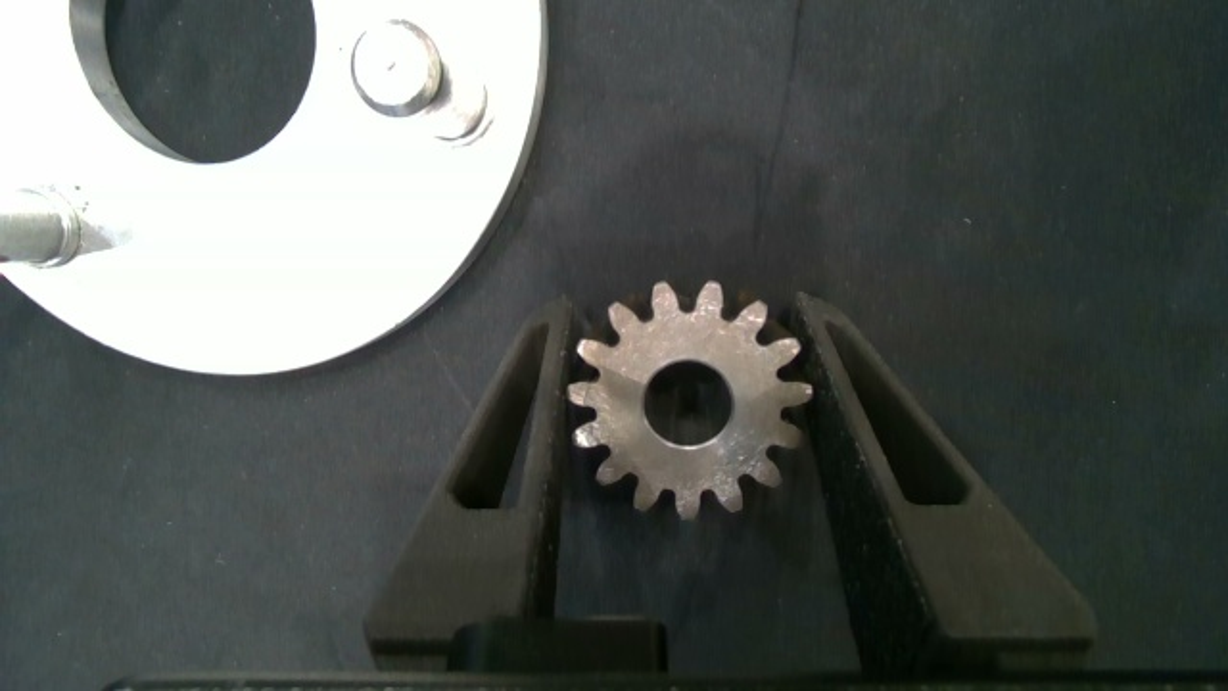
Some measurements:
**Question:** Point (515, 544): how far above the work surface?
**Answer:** 65 mm

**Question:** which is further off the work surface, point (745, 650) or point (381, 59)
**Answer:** Point (381, 59)

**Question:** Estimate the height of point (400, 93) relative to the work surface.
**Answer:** 33 mm

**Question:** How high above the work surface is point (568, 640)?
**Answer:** 77 mm

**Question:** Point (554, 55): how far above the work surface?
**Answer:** 0 mm

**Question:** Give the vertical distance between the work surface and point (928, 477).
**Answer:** 45 mm

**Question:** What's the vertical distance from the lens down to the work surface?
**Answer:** 129 mm

